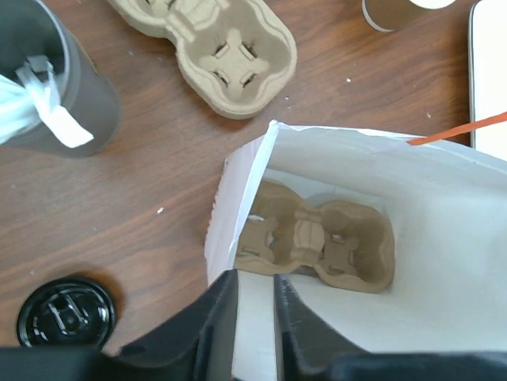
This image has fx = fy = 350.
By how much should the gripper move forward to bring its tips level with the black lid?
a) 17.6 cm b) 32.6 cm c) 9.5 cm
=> c
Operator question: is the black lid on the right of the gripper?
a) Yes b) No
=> b
